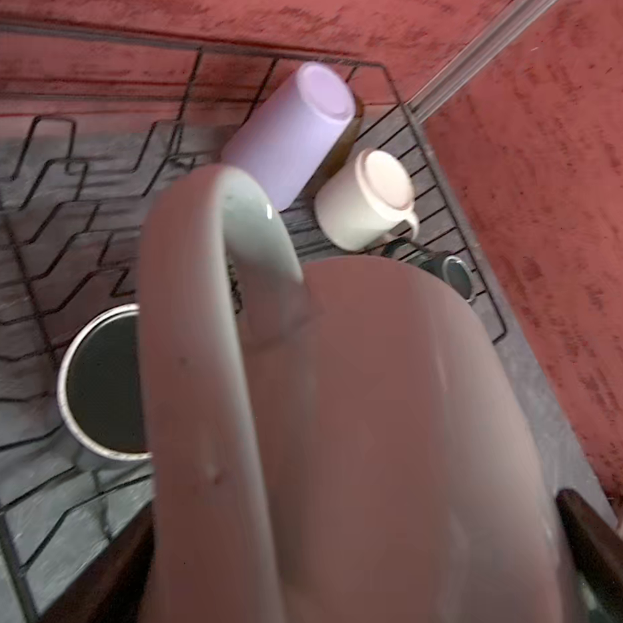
How wide should I open the fingers to get around the white mug at pixel x=366, y=195? No need to be exact. Tell me briefly.
I'd estimate 111mm.
Give me the range from the camera to the white mug at pixel x=366, y=195. No need to be exact. Tell me briefly.
It's roughly 453mm from the lens.
Compute the norm of the vector from the rack at pixel x=117, y=92 to the white mug at pixel x=366, y=195. No need to be exact. Tell me briefly.
It's about 248mm.
